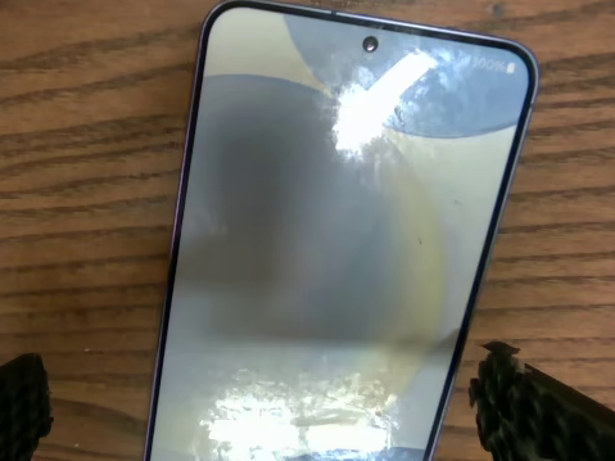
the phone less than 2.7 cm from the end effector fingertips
no

